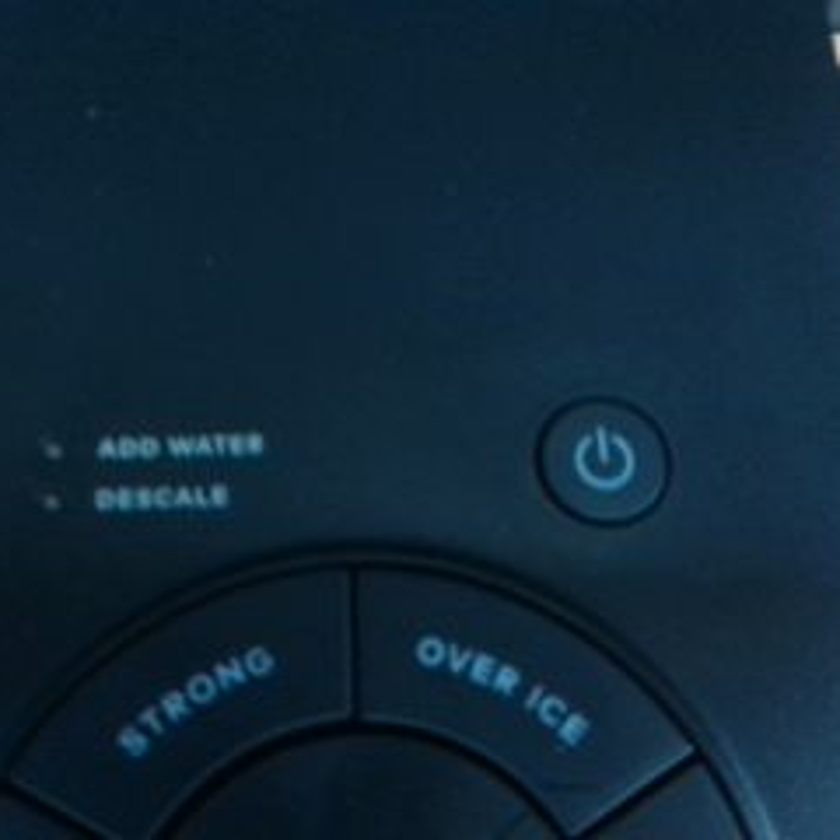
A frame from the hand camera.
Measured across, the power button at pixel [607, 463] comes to 1.1 cm.
